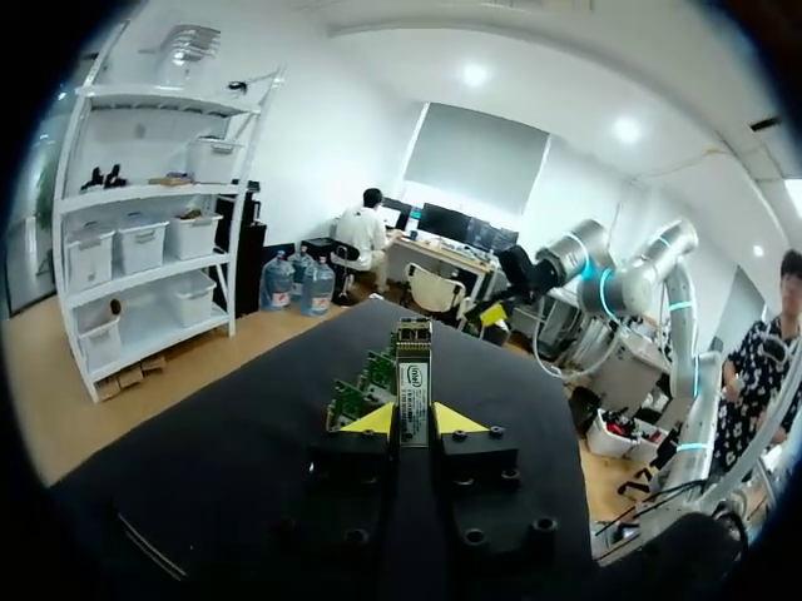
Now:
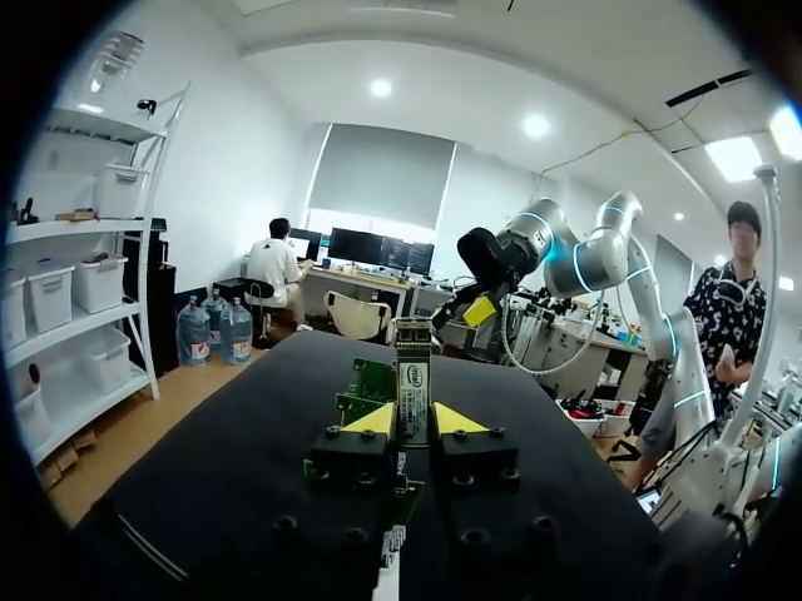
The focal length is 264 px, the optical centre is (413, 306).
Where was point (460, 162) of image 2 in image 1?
[554, 155]
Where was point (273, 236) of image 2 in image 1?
[366, 204]
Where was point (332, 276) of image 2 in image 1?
[417, 248]
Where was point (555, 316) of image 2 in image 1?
[619, 326]
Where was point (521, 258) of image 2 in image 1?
[550, 275]
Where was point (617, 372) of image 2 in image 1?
[664, 398]
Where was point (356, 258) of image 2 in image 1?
[443, 234]
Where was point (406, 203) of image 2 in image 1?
[497, 189]
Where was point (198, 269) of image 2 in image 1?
[290, 226]
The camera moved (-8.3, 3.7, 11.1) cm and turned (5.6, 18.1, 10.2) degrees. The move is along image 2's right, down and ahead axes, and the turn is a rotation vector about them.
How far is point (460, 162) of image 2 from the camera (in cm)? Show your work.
In image 1: (554, 155)
Lens distortion: too large to triangulate
Depth by eye ≈ 282.0 cm
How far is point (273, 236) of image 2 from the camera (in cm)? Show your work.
In image 1: (366, 204)
Lens distortion: too large to triangulate
Depth by eye ≈ 211.9 cm
